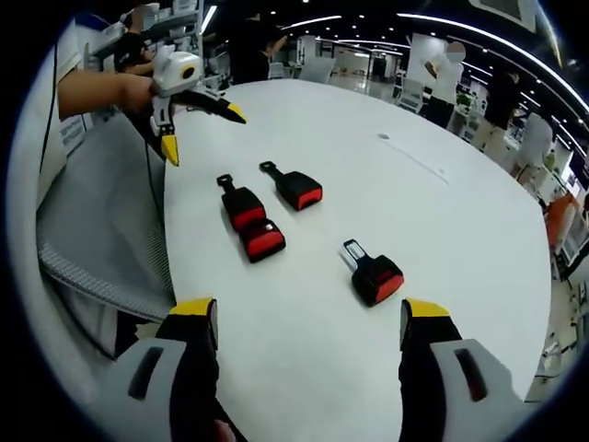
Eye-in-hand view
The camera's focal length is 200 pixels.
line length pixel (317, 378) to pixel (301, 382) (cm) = 1.6
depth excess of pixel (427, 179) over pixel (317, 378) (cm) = 28.7
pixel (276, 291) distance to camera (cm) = 21.9
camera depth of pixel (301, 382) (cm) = 14.5
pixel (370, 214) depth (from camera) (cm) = 32.2
